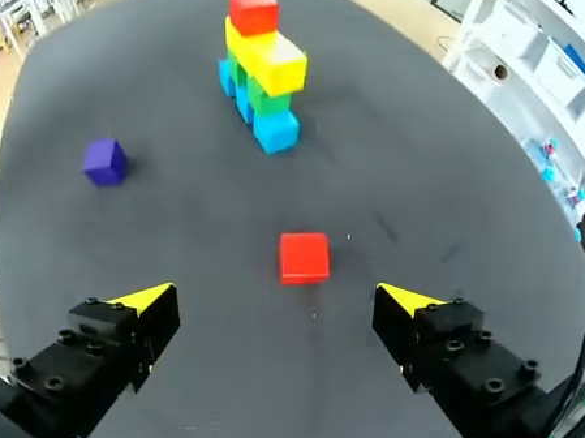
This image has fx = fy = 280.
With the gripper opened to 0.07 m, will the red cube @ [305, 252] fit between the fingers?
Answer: Yes
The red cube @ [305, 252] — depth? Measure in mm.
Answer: Depth: 175 mm.
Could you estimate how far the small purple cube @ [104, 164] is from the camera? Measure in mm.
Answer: About 194 mm.
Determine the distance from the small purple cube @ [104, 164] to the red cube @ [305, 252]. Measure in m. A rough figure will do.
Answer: 0.18 m
